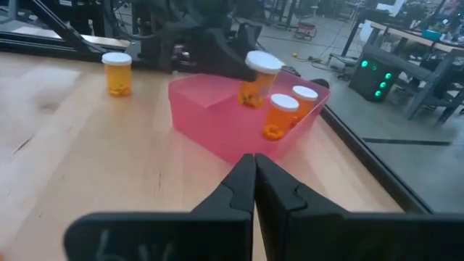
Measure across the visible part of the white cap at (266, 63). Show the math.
Physical size ≈ 4.4 cm
Opposite edges: (247, 56), (280, 68)
Size in pixels = sqrt((280 - 247)^2 + (68 - 56)^2) = 35 px
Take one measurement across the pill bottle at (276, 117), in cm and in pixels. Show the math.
Physical size ≈ 4.1 cm
Opposite edges: (267, 115), (293, 121)
Size in pixels = sqrt((293 - 267)^2 + (121 - 115)^2) = 27 px
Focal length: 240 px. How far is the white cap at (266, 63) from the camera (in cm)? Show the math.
Distance = focal length * physical size / size in pixels = 240 * 4.4 / 35 = 30.2 cm
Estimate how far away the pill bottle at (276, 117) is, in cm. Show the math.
Distance = focal length * physical size / size in pixels = 240 * 4.1 / 27 = 36.4 cm
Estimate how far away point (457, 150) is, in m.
2.426
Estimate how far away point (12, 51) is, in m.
0.487
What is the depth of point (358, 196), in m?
0.326
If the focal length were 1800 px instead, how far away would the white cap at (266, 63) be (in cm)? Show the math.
Distance = focal length * physical size / size in pixels = 1800 * 4.4 / 35 = 226.3 cm
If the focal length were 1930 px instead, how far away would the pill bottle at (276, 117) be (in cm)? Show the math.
Distance = focal length * physical size / size in pixels = 1930 * 4.1 / 27 = 293.1 cm
